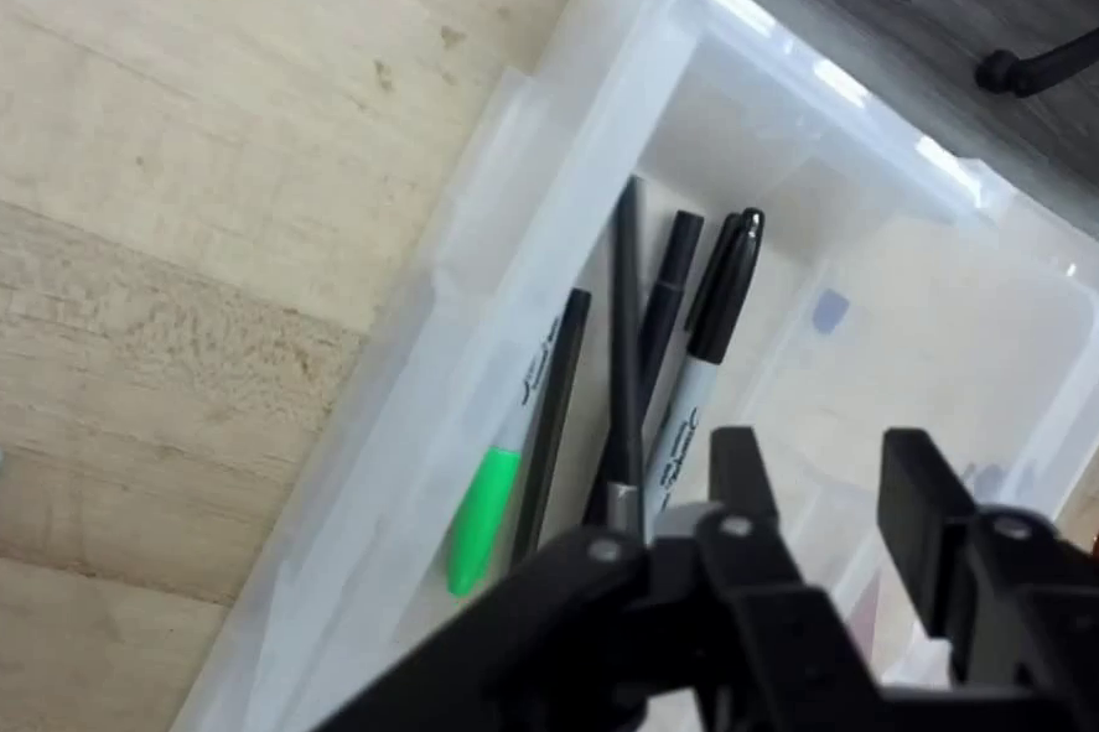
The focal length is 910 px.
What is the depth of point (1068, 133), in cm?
149.4
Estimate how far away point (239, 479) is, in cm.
26.4
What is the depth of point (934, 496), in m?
0.146
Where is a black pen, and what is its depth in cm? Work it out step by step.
Position in the image: (725, 285)
Opposite edges: (644, 506), (753, 209)
Size in the image = √((753 − 644)² + (506 − 209)²) = 316 px
Real size ≈ 10.5 cm
Depth = focal length × real size / size in the image = 910 × 10.5 / 316 = 30.2 cm
